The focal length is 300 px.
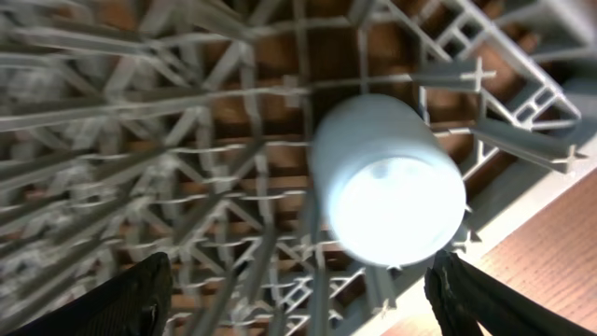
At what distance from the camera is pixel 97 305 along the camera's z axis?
0.227 feet

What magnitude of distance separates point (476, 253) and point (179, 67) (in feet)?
0.786

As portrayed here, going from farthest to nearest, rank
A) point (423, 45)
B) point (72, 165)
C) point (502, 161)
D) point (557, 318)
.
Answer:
point (72, 165) → point (502, 161) → point (423, 45) → point (557, 318)

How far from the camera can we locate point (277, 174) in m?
0.232

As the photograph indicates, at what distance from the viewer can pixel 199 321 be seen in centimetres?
25.4

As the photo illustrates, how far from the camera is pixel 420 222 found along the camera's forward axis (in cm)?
12.3

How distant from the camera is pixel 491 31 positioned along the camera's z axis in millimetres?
176

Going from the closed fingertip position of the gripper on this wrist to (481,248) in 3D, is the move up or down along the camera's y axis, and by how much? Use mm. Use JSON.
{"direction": "down", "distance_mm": 21}

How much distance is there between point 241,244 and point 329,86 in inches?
5.60

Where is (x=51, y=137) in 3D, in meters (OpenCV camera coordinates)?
(-0.190, -0.023, 0.233)

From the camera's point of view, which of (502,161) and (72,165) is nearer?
(502,161)

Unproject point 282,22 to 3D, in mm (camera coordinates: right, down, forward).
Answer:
(-9, -92, 193)

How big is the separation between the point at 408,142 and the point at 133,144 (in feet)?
0.657

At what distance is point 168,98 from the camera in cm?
19.9

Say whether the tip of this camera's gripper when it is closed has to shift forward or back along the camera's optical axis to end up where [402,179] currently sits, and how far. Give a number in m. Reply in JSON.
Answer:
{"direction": "forward", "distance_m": 0.024}

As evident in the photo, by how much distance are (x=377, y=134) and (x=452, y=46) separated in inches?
4.24

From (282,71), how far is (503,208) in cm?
17.2

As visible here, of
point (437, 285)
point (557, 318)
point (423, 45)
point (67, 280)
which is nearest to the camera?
point (557, 318)

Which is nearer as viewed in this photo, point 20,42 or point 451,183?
point 451,183

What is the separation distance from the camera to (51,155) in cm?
22.5

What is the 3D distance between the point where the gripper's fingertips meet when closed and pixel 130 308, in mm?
47

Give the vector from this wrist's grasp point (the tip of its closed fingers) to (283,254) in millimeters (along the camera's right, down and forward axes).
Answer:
(-10, 38, 156)

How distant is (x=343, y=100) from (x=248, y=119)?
6.9 cm

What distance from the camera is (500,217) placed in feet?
0.639

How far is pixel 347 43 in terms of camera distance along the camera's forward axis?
7.75 inches

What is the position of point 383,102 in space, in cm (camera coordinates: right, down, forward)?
(4.9, -3.6, 16.8)

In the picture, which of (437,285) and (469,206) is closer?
(437,285)
